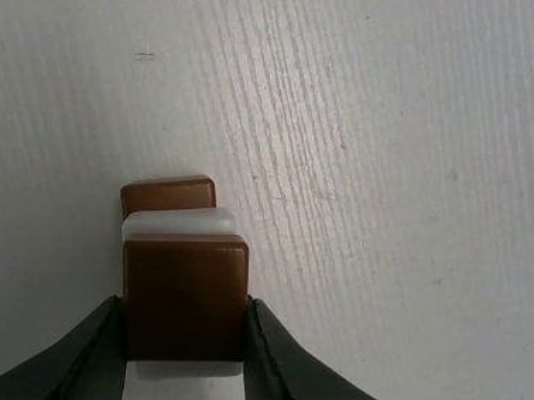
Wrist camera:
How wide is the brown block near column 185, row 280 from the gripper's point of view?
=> 1.2 inches
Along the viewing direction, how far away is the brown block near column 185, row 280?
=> 5.3 inches
